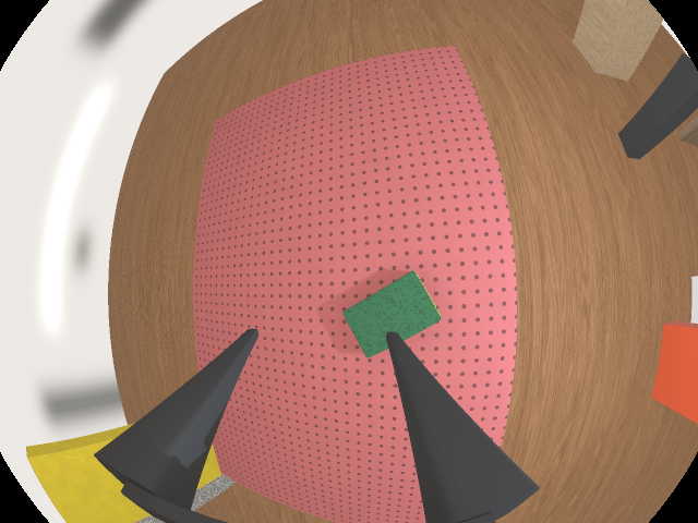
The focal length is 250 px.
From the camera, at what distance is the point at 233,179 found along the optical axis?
0.480 metres

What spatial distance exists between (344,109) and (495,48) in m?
1.641

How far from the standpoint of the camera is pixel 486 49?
40.68 inches

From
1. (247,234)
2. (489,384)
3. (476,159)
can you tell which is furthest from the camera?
(247,234)

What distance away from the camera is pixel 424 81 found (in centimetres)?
35.1

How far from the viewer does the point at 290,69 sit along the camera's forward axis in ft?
5.163

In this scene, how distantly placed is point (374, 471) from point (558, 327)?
1.067 m

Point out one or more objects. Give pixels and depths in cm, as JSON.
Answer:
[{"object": "sponge", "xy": [392, 314], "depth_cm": 31.1}]

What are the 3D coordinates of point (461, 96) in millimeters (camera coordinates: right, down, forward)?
(193, -282, 326)

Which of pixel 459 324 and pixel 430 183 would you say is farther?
pixel 430 183

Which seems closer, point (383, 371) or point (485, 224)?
point (485, 224)

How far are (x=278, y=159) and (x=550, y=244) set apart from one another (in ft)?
3.835

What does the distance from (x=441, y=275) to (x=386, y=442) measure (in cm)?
27.7

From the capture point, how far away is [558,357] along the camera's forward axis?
0.809 metres

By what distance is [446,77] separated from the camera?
1.107 feet

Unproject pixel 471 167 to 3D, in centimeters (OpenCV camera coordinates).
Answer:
(18.0, -13.9, 31.5)

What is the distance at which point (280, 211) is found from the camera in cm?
42.2

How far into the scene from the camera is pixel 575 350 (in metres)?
0.778
